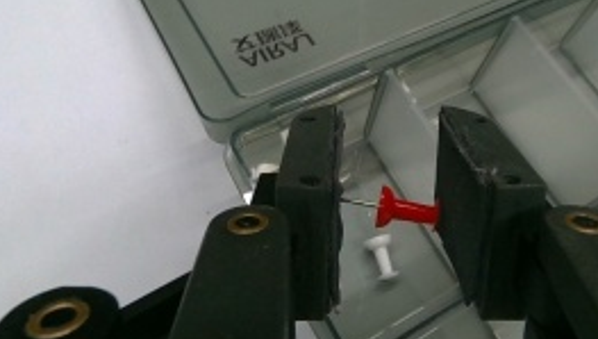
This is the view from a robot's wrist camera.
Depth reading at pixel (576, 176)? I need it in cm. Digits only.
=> 15.1
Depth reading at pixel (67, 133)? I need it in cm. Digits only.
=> 17.5
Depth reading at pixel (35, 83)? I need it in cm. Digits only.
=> 18.3
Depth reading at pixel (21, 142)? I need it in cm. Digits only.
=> 17.3
